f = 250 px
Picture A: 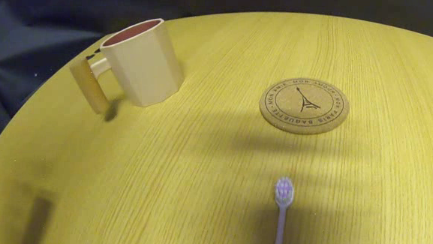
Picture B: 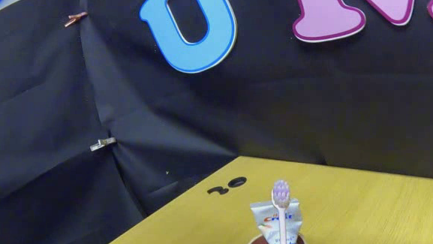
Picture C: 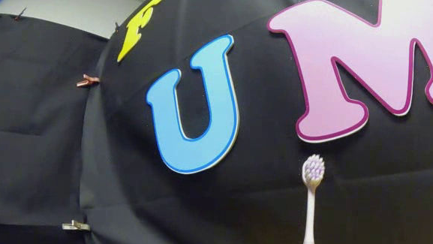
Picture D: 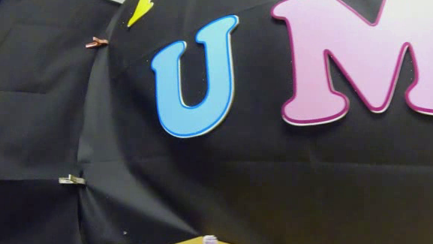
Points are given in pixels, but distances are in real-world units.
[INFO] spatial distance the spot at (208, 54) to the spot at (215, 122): 19.1 cm
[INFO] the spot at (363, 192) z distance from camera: 32.6 cm
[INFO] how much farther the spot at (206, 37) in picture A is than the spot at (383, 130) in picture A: 23.4 cm
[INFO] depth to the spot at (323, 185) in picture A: 17.0 cm
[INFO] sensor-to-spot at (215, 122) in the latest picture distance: 55.1 cm
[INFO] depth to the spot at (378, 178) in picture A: 16.1 cm
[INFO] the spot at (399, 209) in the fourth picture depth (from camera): 27.6 cm
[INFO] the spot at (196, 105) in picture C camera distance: 56.1 cm
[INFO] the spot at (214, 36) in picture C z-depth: 55.6 cm
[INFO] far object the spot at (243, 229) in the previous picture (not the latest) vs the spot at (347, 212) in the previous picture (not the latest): the spot at (243, 229) in the previous picture (not the latest)
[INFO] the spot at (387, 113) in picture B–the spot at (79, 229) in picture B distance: 128.8 cm
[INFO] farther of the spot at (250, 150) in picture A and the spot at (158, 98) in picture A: the spot at (158, 98) in picture A
